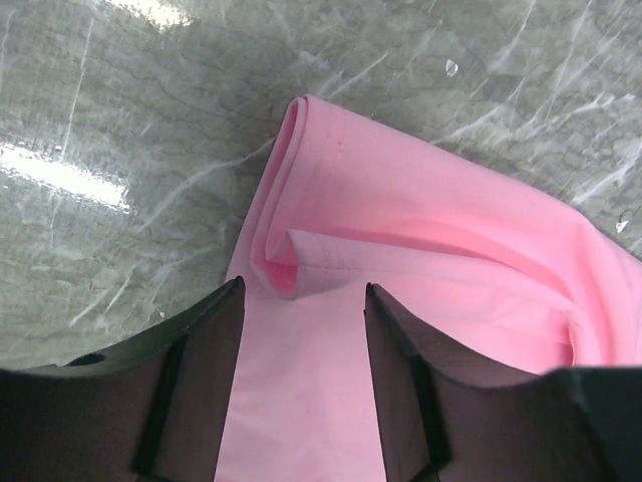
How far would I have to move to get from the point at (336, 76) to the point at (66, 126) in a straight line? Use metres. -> That's roughly 0.108 metres.
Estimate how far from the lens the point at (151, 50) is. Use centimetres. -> About 14.4 centimetres.
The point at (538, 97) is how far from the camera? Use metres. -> I'd say 0.201 metres.
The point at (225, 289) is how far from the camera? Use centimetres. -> Maybe 13.3 centimetres.
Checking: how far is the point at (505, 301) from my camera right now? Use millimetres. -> It's about 228 millimetres away.
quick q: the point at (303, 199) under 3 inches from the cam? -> no
